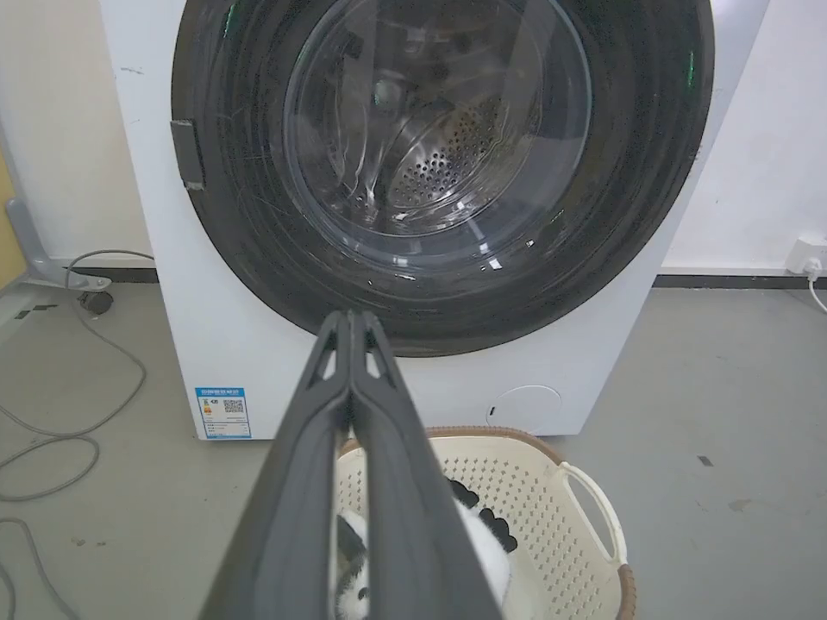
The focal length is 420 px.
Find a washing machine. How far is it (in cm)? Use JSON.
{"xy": [419, 159], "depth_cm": 49.5}
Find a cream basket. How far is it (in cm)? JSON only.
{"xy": [573, 582], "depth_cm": 46.1}
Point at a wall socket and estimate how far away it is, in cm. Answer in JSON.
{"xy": [814, 246], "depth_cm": 109.7}
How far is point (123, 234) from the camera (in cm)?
104.3
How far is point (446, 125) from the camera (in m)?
0.47
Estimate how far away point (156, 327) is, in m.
0.96
